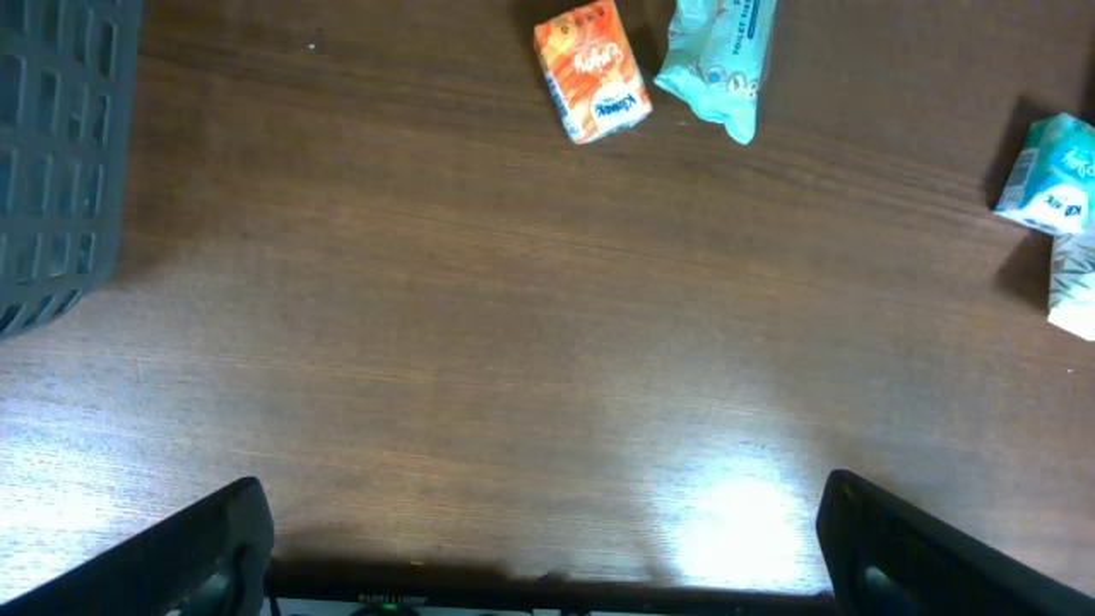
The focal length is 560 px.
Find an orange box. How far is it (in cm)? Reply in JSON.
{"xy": [584, 50], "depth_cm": 34.1}
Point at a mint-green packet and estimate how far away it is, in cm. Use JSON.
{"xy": [721, 28], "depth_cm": 33.5}
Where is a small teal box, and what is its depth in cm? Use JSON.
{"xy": [1051, 180], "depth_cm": 39.5}
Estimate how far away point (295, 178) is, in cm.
35.1
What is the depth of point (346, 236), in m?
0.360
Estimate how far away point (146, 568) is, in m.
0.068
